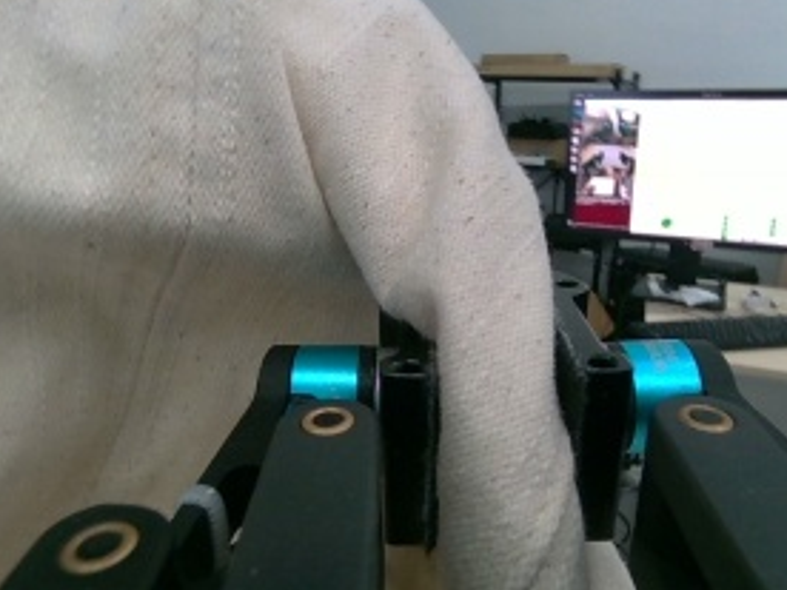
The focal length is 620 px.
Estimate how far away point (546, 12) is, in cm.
282.7
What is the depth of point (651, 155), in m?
1.49
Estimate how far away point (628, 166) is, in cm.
152.2
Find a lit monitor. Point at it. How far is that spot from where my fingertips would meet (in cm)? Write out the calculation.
Where the fingertips would meet: pixel (462, 335), depth ≈ 11.2 cm
Lit monitor: pixel (722, 172), depth ≈ 143.2 cm
Forward = object depth − fingertip depth = 143.2 − 11.2 = 132.0 cm
Right of the fingertips ≈ 71.0 cm
Down from the fingertips ≈ -29.9 cm
Straight-line distance = √(forward² + right² + down²) = √(132.0² + 71.0² + (-29.9)²) = 152.8 cm
